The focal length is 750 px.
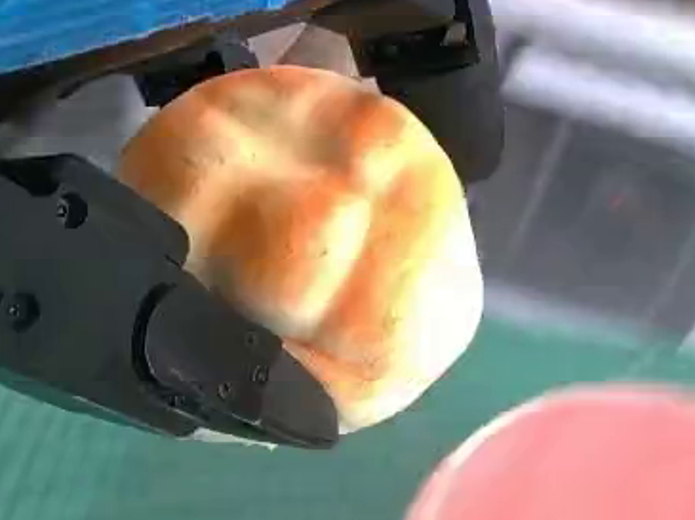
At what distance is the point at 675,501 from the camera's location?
0.871 ft

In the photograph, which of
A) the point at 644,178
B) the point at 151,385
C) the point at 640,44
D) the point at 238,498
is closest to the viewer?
the point at 151,385

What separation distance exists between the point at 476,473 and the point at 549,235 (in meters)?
1.29

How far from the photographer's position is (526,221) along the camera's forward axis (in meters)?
1.46

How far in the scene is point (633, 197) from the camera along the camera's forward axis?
4.566 feet

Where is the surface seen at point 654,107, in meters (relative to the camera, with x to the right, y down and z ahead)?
(0.407, -0.202, 0.969)

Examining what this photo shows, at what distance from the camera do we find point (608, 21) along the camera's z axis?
921 mm

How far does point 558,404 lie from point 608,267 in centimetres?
132.0

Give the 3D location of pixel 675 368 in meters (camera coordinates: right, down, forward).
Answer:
(0.186, 0.061, 0.425)

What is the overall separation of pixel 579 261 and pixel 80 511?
4.364 ft

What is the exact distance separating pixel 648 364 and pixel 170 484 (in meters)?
0.27

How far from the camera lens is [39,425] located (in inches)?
12.02

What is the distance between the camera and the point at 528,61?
970 mm

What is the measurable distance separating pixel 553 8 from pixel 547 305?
0.75m

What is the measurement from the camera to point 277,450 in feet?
1.05

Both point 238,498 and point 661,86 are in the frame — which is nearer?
point 238,498

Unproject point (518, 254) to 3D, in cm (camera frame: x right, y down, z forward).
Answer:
(34.3, -1.3, 149.5)

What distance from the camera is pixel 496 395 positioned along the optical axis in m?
0.37

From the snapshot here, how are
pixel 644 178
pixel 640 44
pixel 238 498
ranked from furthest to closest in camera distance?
pixel 644 178 > pixel 640 44 > pixel 238 498

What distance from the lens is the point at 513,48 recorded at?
0.96 metres

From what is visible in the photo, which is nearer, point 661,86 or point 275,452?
point 275,452

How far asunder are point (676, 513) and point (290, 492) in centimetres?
14.4
